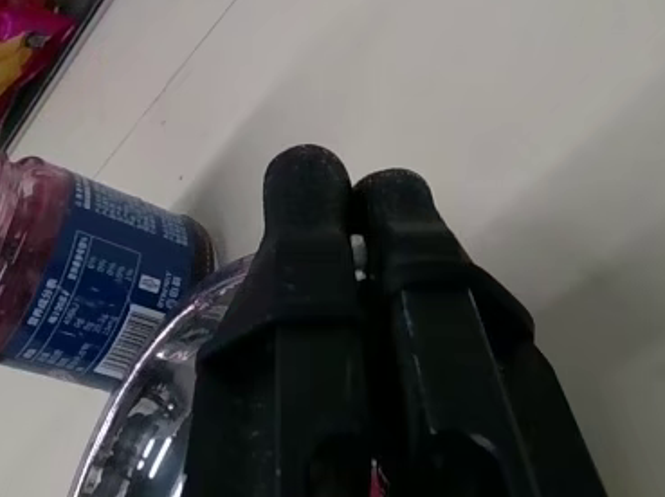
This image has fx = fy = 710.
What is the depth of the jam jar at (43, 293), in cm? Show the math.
True size ≈ 5.6 cm
Edge pixels: (15, 366), (88, 180)
Size in the image = √((88 - 15)² + (366 - 180)²) = 200 px
Distance from the camera = focal length · true size / size in the image = 710 · 5.6 / 200 = 19.9 cm
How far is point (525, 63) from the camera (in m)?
0.156
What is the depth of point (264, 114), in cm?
24.2
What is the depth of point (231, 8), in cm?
30.4
